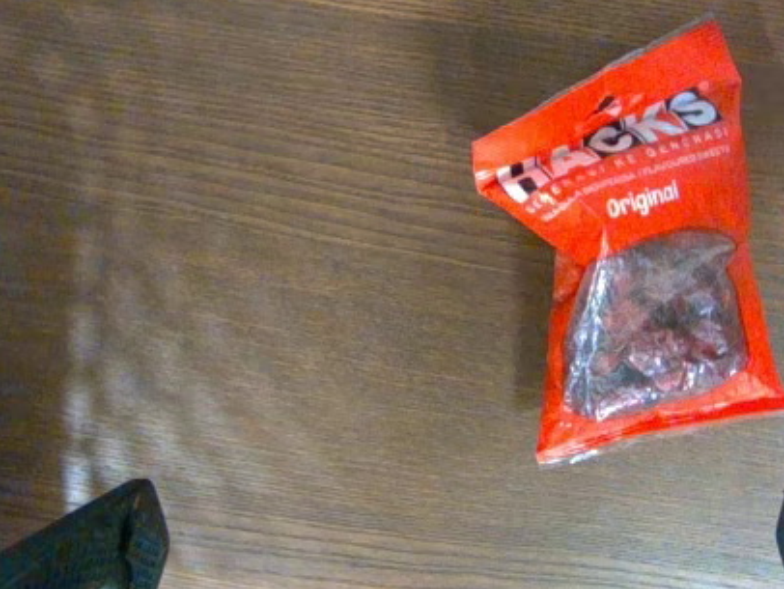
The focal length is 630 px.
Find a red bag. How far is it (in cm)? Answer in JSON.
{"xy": [615, 168], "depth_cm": 22.3}
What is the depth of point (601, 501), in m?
0.294
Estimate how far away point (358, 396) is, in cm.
29.5
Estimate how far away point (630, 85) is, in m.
0.231
